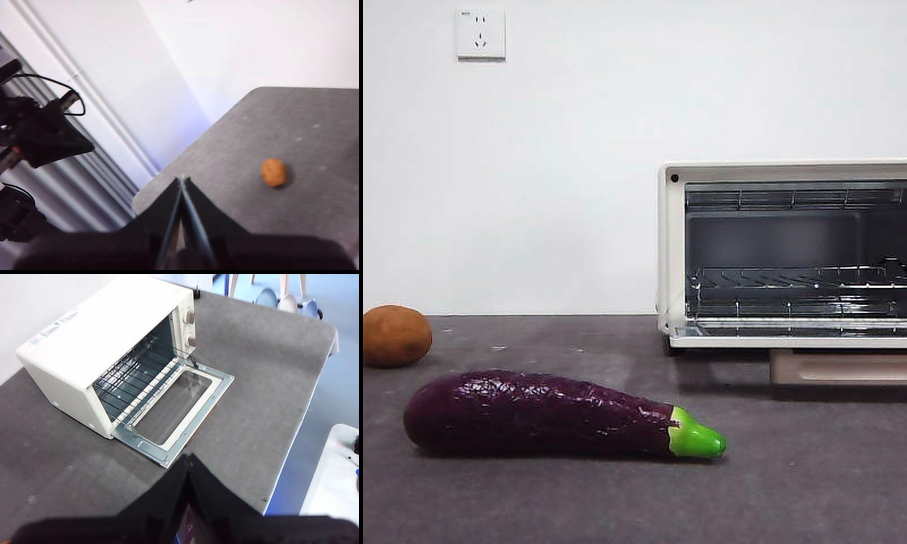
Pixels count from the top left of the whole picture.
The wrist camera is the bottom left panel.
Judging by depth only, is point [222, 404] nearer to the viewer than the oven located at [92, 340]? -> no
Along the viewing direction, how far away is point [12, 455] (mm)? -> Point [12, 455] sits about 662 millimeters away.
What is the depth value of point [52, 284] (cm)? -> I'd say 81.6 centimeters.
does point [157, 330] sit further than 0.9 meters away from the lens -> no
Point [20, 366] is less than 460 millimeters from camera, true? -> no
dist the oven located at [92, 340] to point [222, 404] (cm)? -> Around 33.9 centimeters.
